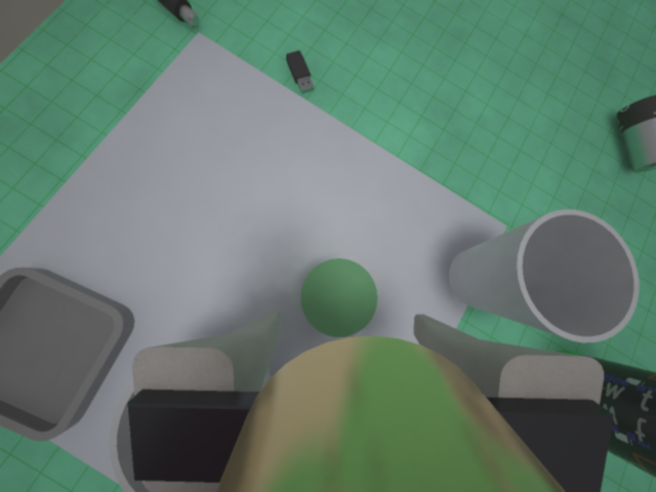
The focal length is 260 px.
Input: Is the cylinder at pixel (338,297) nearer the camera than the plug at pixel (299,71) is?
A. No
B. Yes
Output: B
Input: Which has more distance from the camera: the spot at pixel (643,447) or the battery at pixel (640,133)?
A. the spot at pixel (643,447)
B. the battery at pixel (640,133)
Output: B
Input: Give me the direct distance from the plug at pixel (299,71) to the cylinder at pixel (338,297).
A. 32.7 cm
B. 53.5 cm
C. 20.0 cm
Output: C
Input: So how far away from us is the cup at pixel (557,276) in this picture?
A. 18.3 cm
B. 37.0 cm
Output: A
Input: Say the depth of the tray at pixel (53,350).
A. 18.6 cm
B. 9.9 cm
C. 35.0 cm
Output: A
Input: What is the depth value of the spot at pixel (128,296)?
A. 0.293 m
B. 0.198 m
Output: B
